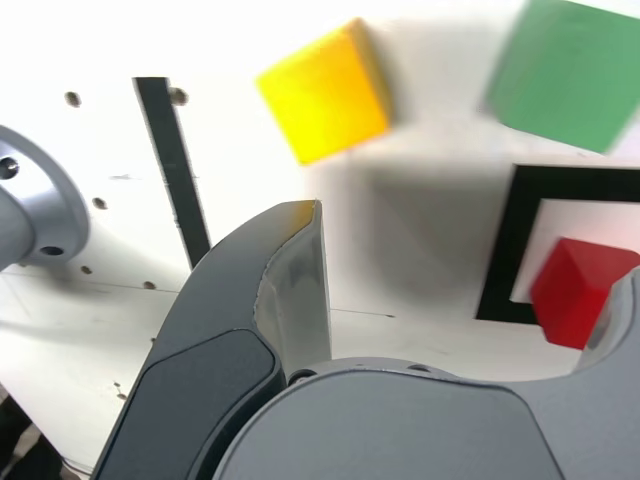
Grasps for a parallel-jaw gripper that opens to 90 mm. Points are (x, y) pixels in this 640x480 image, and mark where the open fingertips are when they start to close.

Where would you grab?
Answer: [[254, 109], [429, 76]]

